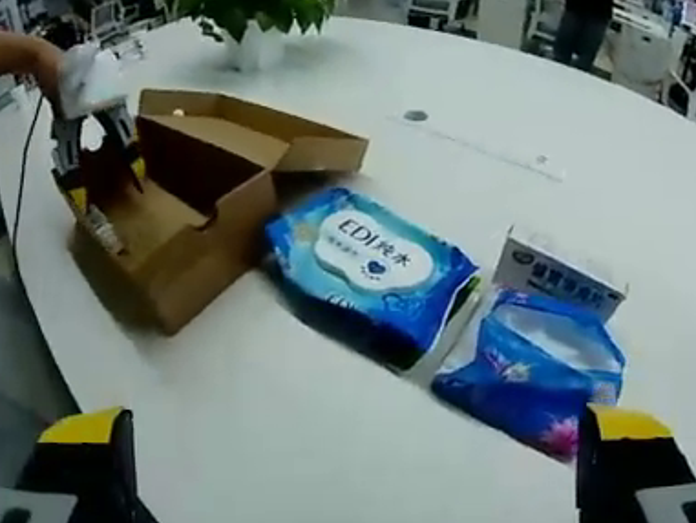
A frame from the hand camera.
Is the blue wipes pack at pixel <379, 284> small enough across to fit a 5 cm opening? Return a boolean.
False

